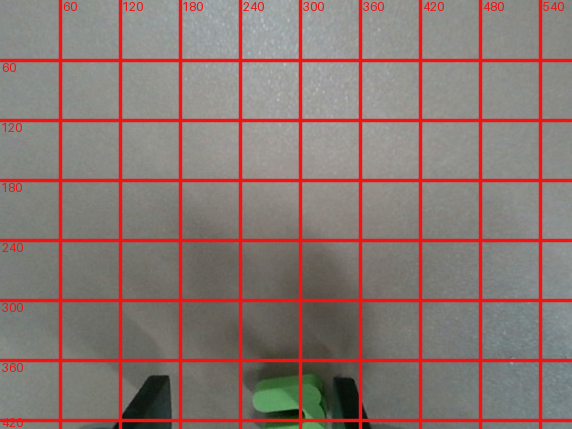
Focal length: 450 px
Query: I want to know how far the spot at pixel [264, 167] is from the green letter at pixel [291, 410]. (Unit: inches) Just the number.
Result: 3
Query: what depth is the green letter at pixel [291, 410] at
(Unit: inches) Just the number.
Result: 6
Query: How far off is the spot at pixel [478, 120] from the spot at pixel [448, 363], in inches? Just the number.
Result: 3
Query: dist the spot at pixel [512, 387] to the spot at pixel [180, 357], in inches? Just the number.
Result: 5
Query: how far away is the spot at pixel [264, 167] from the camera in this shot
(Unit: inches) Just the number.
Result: 6
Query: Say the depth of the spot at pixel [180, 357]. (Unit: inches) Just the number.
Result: 6
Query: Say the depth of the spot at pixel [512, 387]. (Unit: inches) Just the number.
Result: 6
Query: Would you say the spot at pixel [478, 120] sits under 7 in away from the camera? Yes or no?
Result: Yes.
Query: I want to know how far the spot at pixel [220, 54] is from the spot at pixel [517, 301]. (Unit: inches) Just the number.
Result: 5
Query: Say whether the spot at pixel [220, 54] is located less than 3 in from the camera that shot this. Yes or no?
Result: No.
